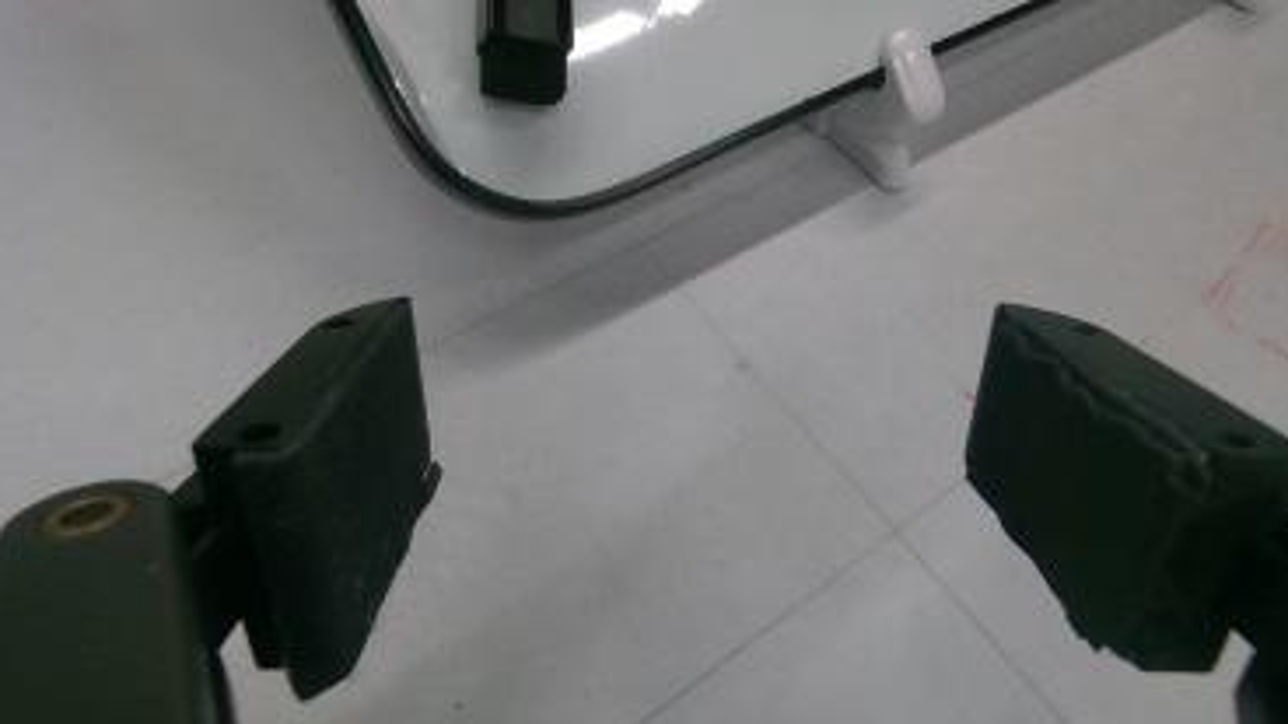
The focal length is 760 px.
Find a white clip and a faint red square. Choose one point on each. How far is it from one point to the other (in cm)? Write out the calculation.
White clip: at (862, 124), depth ≈ 19.9 cm
Faint red square: at (1275, 292), depth ≈ 19.9 cm
Gap in the image plane ≈ 11.8 cm
Depth gap = 19.9 - 19.9 = 0.0 cm
Total distance = sqrt(gap in the image plane^2 + depth gap^2) = sqrt(11.8^2 + 0.0^2) = 11.8 cm
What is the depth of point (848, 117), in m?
0.202
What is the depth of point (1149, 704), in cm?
14.3
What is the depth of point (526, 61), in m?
0.139
